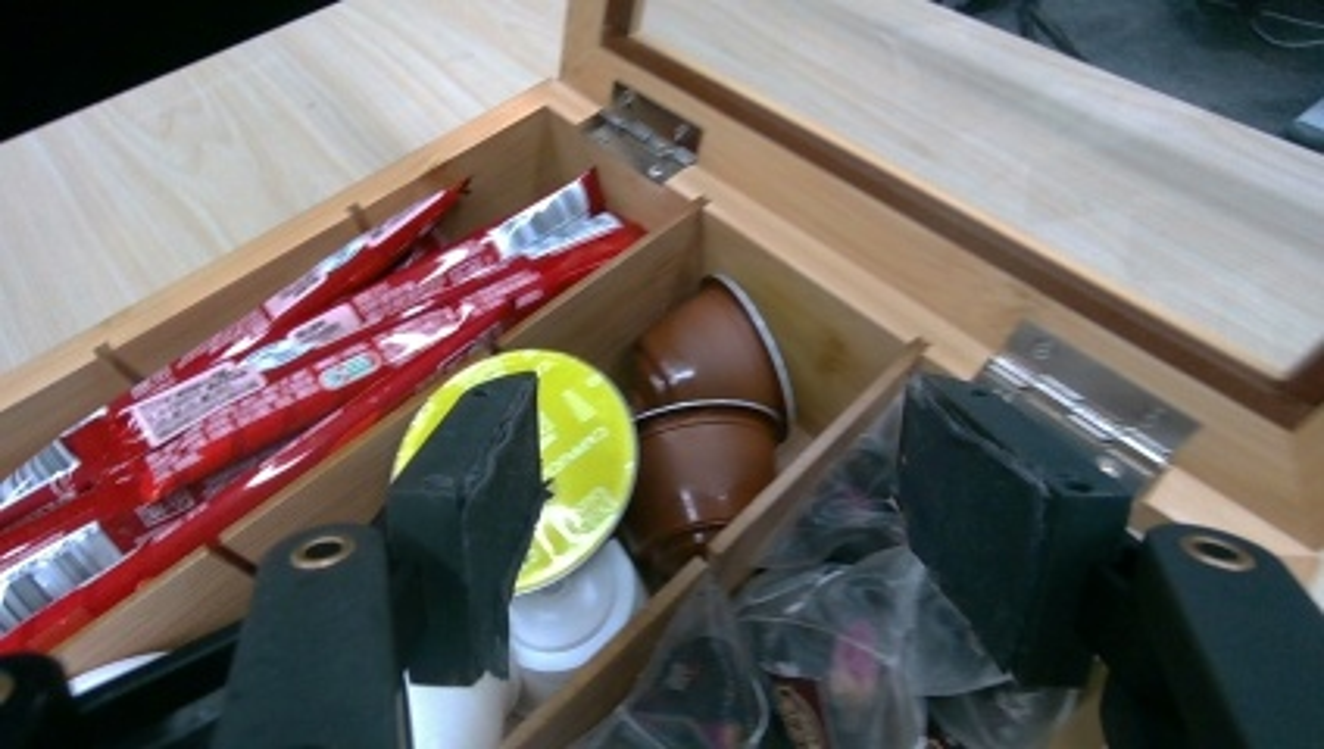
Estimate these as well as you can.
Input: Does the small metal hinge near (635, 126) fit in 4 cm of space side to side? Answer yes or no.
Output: Yes.
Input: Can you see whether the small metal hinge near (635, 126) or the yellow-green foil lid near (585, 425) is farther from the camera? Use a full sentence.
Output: Comparing the yellow-green foil lid near (585, 425) and the small metal hinge near (635, 126), the more distant object is the small metal hinge.
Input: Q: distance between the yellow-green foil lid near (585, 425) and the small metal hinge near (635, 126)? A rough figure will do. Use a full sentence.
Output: The yellow-green foil lid near (585, 425) and the small metal hinge near (635, 126) sit about 11 cm from each other.
